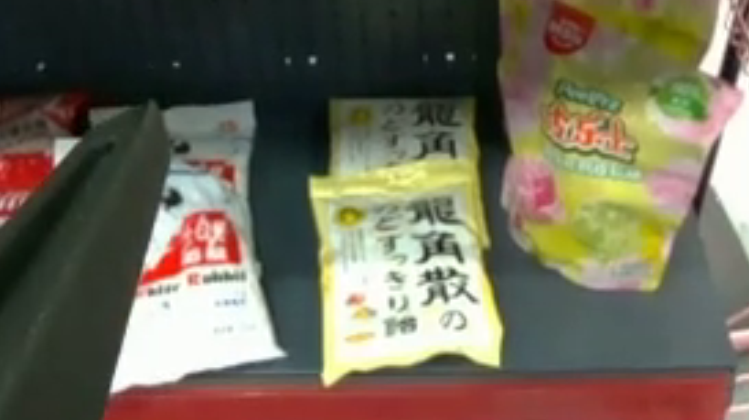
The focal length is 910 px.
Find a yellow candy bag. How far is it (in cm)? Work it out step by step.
Pixel: (410, 311)
Opposite edges: (323, 278), (481, 262)
Span in pixels = sqrt((481 - 323)^2 + (278 - 262)^2) = 159 px
Real span ≈ 11.4 cm
Distance = focal length * real span / span in pixels = 910 * 11.4 / 159 = 65.2 cm
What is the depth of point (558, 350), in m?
0.632
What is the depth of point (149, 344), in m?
0.600
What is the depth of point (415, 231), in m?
0.674
